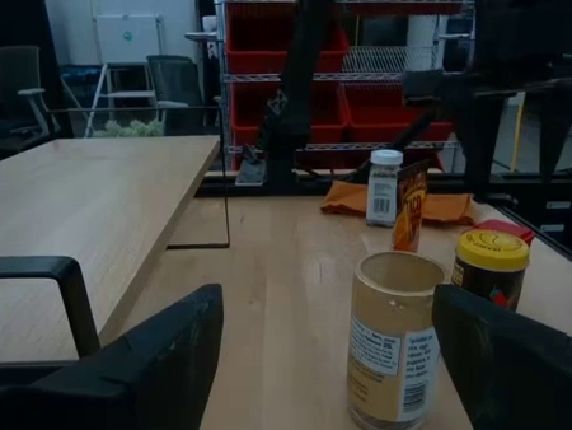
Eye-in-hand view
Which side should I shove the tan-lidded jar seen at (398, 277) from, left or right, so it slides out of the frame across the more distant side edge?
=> right
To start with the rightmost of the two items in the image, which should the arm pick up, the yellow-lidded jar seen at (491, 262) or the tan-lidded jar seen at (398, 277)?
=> the yellow-lidded jar
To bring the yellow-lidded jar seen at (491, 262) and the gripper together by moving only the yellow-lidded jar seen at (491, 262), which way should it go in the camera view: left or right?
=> left
